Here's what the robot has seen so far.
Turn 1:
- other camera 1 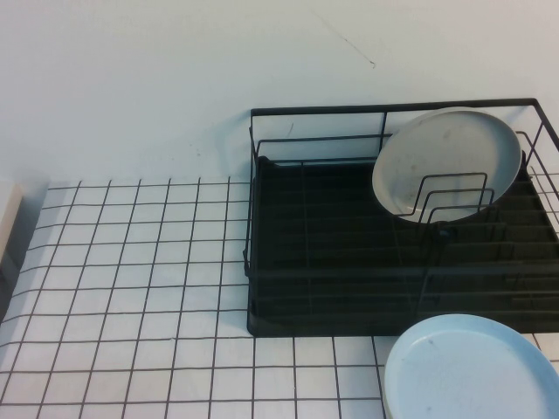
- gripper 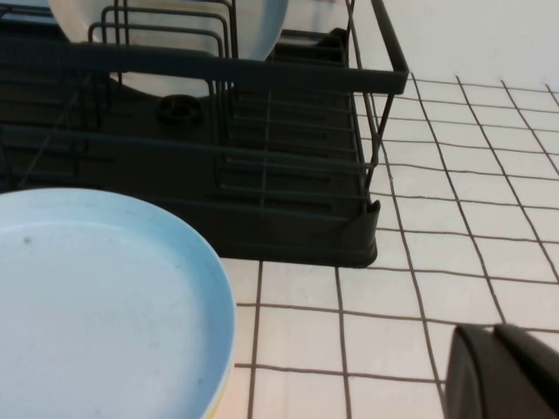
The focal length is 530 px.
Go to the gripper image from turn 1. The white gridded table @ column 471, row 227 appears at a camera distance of 37.9cm.
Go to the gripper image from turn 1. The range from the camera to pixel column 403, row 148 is 44.8cm.
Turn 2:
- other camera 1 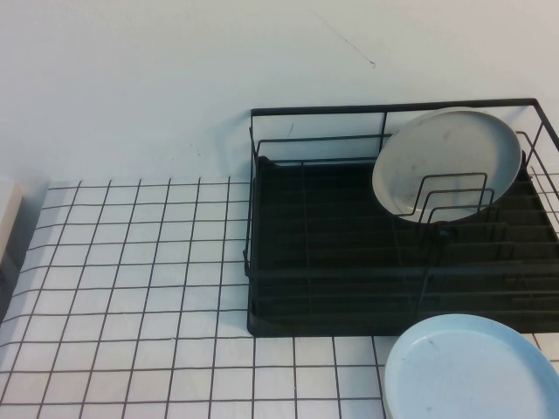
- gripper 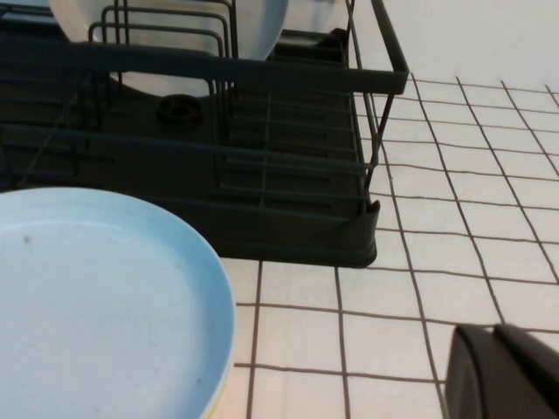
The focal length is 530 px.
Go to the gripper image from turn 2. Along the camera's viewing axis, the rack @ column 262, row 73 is 25.6cm out.
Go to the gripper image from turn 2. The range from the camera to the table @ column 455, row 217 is 38.5cm.
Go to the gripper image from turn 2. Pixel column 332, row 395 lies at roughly 26.9cm from the camera.
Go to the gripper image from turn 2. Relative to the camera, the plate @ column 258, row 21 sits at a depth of 44.8cm.
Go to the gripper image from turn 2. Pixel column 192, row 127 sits 42.3cm from the camera.
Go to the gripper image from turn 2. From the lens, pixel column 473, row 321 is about 31.5cm away.
